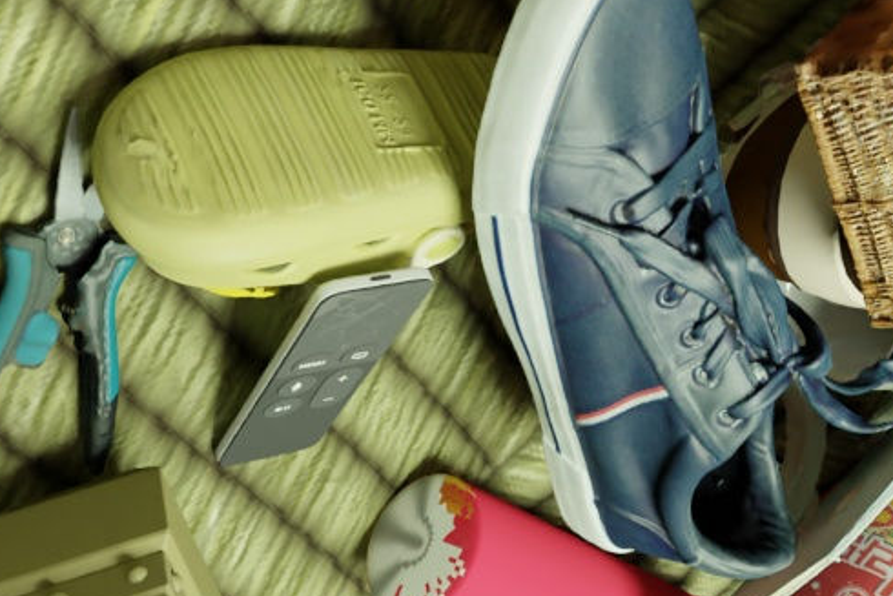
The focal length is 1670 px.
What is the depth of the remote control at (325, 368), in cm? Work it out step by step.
Edge pixels: (389, 271), (243, 463)
Physical span across the line of sight ≈ 9.3 cm
Span in pixels = √((389 - 243)² + (463 - 271)²) = 241 px
Distance = focal length · physical span / span in pixels = 1670 · 9.3 / 241 = 64.4 cm
